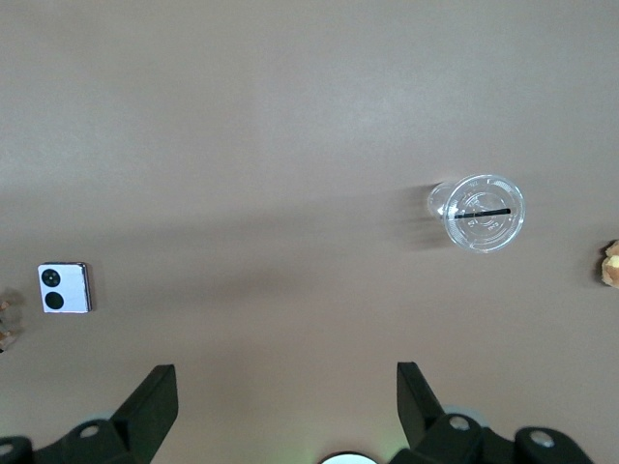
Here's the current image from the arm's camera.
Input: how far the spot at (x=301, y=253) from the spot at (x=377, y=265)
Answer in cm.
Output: about 12.6 cm
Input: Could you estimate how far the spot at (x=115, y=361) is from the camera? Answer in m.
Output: about 0.661 m
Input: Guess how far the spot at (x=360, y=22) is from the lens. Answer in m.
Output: about 0.542 m
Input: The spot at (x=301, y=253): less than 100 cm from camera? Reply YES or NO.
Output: YES
